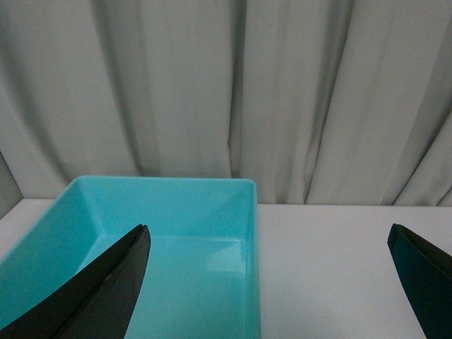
[request] Quick check: fingertips to the turquoise bin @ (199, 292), along the approach axis, how far?
(A) 32.3 centimeters
(B) 16.0 centimeters
(C) 65.5 centimeters
[reply] B
[request] lateral/vertical alignment correction for the turquoise bin
(A) 5.6 centimeters left, then 24.9 centimeters up
(B) 5.6 centimeters right, then 24.9 centimeters down
(C) 5.6 centimeters left, then 24.9 centimeters down
(D) 5.6 centimeters right, then 24.9 centimeters up
[reply] C
